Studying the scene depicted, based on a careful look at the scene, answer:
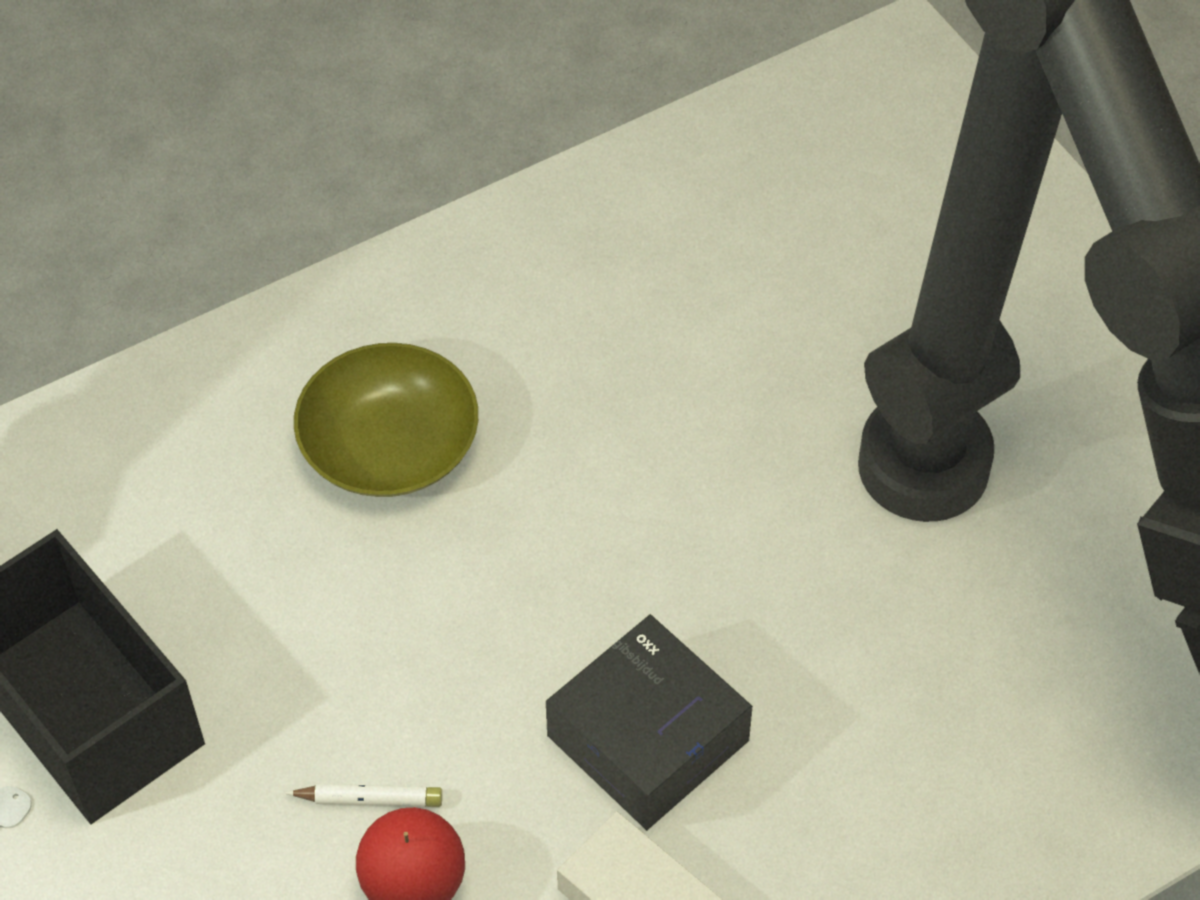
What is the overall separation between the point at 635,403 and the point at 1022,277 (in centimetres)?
30.0

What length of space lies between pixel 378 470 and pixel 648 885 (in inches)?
14.29

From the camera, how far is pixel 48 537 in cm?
152.1

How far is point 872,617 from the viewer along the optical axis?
1.583 meters

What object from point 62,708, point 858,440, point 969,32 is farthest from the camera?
point 969,32

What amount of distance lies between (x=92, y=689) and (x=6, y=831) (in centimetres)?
10.7

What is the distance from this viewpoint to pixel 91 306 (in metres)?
2.775

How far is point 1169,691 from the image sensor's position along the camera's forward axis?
5.092ft

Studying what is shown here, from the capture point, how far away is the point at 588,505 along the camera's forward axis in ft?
5.358

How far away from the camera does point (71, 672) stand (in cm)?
156.0

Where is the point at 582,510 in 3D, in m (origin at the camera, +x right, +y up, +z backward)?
(-0.012, -0.041, -1.631)

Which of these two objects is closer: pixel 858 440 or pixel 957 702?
pixel 957 702

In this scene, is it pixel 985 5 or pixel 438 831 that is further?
pixel 438 831

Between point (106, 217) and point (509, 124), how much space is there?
49.2 cm

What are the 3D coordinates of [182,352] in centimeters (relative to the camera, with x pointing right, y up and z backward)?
(-29.4, 6.9, -170.6)

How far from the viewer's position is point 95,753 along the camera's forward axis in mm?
1449

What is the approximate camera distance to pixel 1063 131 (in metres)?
2.917

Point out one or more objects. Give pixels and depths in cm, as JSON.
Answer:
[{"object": "box", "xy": [648, 721], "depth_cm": 148.7}, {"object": "bowl", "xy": [386, 419], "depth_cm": 166.8}]
